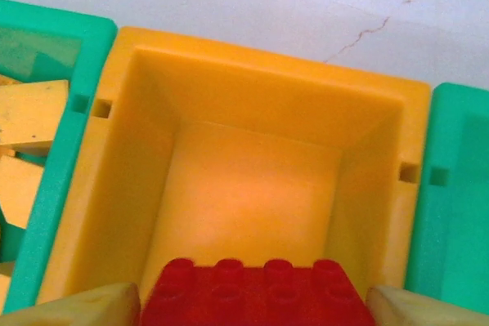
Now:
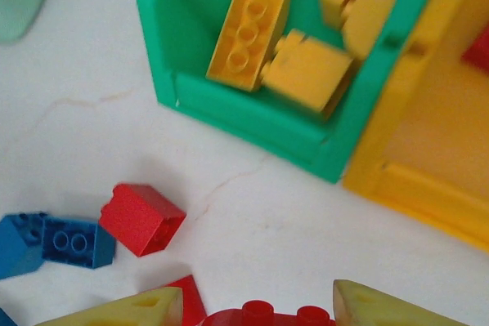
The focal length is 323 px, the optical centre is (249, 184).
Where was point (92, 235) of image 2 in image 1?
out of view
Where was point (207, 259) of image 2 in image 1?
out of view
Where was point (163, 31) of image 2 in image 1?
out of view
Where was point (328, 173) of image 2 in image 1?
out of view
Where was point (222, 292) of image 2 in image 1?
out of view
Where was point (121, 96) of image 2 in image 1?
out of view
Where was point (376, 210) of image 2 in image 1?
out of view
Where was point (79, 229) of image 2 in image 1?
out of view
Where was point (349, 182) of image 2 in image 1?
out of view
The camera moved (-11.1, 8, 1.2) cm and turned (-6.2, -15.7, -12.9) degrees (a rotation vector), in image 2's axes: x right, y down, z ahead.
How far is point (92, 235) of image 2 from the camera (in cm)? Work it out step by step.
Same point in image 1: out of view, so can't triangulate
Depth ≈ 22.5 cm
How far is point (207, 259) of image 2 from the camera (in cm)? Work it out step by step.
Same point in image 1: out of view, so can't triangulate
Depth ≈ 22.0 cm
